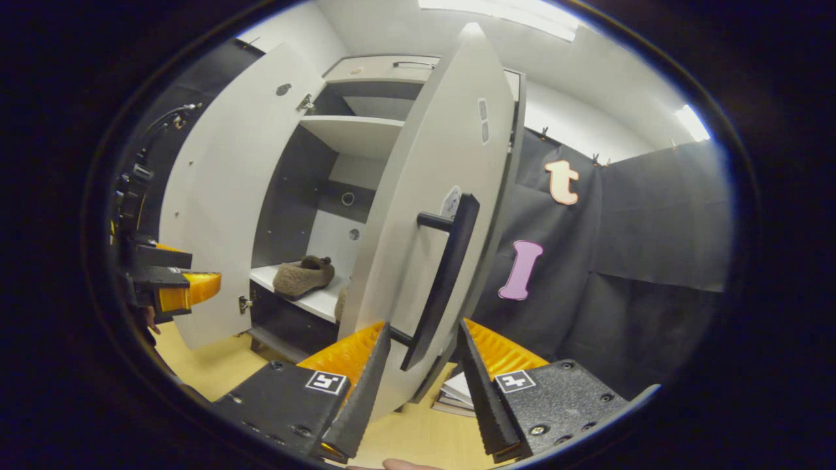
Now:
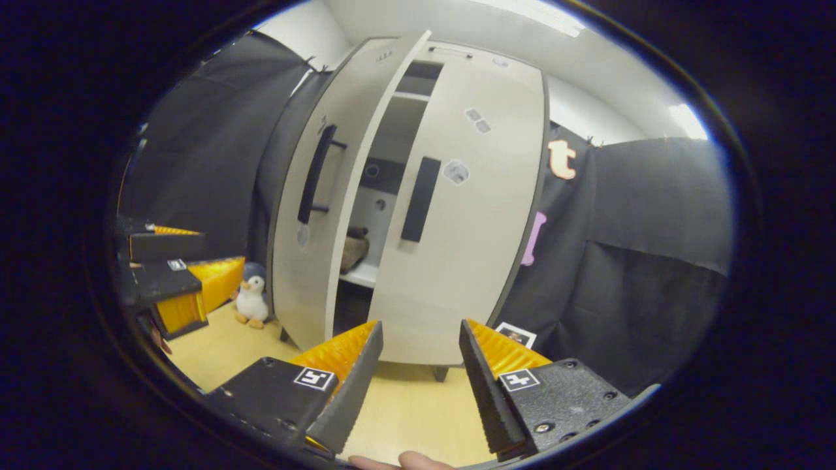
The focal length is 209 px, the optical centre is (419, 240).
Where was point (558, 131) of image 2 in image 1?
[559, 151]
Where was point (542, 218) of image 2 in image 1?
[537, 249]
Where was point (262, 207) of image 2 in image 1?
hidden
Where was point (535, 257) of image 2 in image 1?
[528, 292]
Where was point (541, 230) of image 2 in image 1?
[537, 263]
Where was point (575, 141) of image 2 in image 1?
[578, 161]
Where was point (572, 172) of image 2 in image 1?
[574, 196]
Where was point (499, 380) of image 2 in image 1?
on the gripper
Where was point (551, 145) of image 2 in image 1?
[550, 166]
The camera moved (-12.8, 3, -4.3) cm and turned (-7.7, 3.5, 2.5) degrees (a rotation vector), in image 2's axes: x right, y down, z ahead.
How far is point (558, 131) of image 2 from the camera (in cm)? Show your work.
Same point in image 1: (559, 151)
Lens distortion: too large to triangulate
Depth ≈ 84.3 cm
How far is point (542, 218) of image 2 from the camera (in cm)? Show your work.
Same point in image 1: (537, 249)
Lens distortion: too large to triangulate
Depth ≈ 94.5 cm
